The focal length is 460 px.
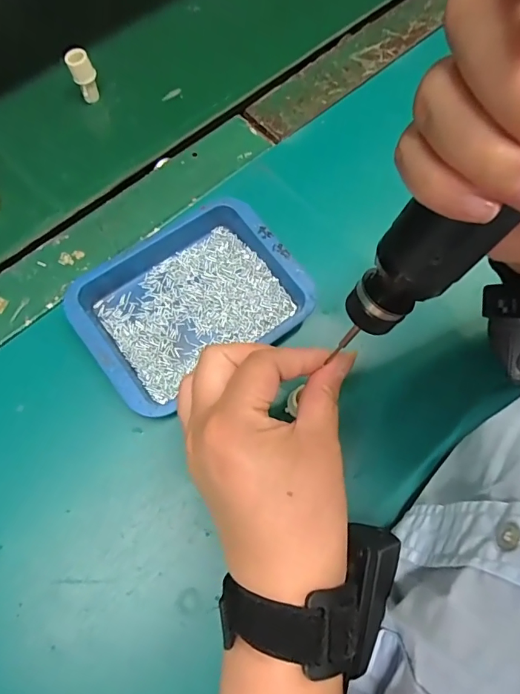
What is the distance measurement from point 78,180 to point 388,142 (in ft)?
0.913

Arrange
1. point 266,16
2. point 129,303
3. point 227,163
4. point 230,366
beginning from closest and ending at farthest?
1. point 230,366
2. point 129,303
3. point 227,163
4. point 266,16

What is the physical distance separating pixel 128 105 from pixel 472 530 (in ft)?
1.437

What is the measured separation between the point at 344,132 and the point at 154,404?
0.298 m

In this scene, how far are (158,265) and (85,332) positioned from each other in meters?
0.079

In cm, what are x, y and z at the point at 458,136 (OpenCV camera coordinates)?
(5.6, -6.0, 13.1)

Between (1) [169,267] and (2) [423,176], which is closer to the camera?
(2) [423,176]

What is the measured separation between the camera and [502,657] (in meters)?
0.152

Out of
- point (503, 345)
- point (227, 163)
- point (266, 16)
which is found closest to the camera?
point (503, 345)

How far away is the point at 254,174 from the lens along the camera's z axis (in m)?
0.394

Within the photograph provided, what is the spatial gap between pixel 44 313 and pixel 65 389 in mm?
60

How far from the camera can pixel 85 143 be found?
40.6cm

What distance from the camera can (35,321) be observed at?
0.340 meters

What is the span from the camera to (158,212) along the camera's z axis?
1.243 ft

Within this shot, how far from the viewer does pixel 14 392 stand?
1.059ft

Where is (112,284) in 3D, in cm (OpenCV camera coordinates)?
(-11.2, -4.7, 34.9)

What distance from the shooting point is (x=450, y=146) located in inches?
5.25

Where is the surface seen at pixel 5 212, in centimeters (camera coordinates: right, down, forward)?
(-20.9, -11.0, 37.7)

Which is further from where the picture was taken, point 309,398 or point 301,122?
point 301,122

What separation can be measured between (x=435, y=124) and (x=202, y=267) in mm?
244

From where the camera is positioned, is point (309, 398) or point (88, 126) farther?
point (88, 126)

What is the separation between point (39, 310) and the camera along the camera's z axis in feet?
1.123

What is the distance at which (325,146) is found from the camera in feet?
1.349
